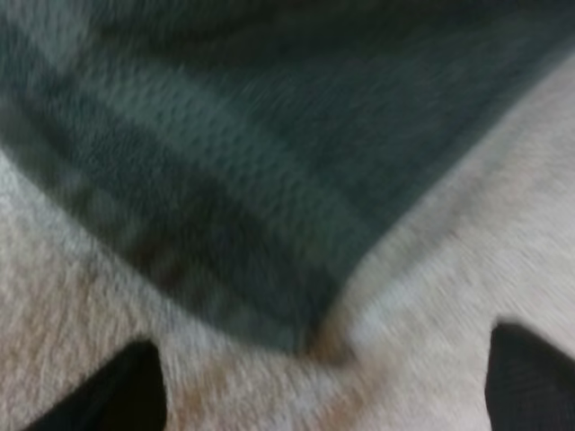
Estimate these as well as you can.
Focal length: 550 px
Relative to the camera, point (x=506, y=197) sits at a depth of 215 mm.
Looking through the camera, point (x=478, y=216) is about 213 mm away.
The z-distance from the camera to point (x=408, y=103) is 216 mm.
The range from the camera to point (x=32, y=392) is 183 mm.
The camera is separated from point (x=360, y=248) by 207 mm.
